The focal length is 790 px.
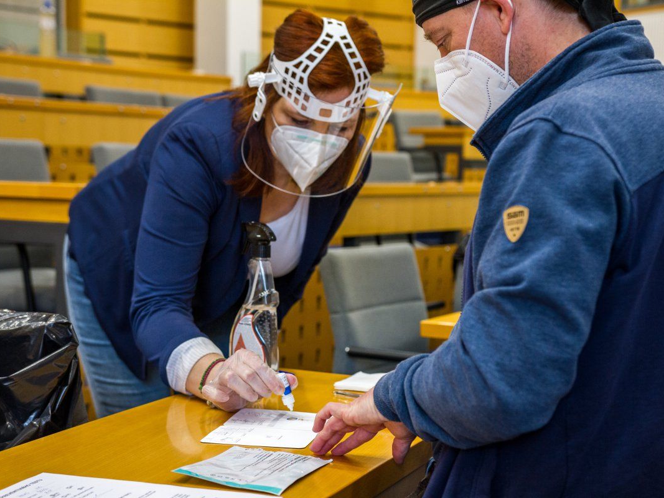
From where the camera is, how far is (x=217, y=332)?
171cm

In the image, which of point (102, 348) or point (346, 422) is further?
point (102, 348)

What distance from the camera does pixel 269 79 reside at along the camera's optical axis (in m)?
1.50

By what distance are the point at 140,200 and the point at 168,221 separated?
28 cm

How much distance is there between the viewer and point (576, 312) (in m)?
0.74

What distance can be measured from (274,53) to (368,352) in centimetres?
96

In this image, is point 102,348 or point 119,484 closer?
point 119,484

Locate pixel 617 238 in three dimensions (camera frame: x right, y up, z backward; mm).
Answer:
(277, 11, -767)

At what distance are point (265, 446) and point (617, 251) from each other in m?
0.59

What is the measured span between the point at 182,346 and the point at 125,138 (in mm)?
3702

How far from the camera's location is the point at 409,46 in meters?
12.0

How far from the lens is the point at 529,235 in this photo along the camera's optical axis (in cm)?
74

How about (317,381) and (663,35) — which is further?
(663,35)

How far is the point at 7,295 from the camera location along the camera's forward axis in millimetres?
2929

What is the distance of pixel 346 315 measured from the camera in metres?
2.40

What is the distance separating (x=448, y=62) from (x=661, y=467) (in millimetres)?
557

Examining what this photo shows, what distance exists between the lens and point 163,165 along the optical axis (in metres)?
1.48

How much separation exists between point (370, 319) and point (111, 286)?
100cm

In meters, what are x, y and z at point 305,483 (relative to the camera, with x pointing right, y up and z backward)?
(-0.03, -0.30, -0.99)

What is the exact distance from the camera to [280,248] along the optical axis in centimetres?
164

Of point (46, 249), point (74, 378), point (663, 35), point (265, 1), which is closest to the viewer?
point (74, 378)

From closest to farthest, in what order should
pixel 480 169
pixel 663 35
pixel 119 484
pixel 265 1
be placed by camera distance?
1. pixel 119 484
2. pixel 480 169
3. pixel 663 35
4. pixel 265 1

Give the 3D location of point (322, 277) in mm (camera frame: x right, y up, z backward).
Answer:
(-30, -86, -2391)
